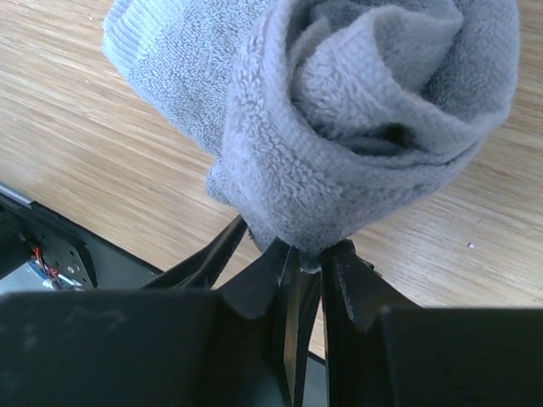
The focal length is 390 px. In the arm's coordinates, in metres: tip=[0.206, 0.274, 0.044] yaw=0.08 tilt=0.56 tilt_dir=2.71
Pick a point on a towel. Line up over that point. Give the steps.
Towel: pixel (342, 74)
Going straight down, the gripper lands at: (348, 186)
Offset right in the image ≈ 0.018 m
Offset up in the image ≈ 0.070 m
Image right, in the arm's axes = (cos(yaw), sin(yaw)) = (cos(0.08), sin(0.08)) = (0.997, 0.080)
Image up, in the arm's axes = (-sin(yaw), cos(yaw)) = (-0.080, 0.997)
Move = offset right × image right + offset up × image up = 0.018 × (0.997, 0.080) + 0.070 × (-0.080, 0.997) = (0.012, 0.071) m
Goal = tip + move = (0.206, 0.274) + (0.012, 0.071) = (0.218, 0.345) m
Length of the move = √(0.012² + 0.071²) = 0.072 m
Lined up before moving (within 0.02 m)? 0.072 ≥ 0.02, so no
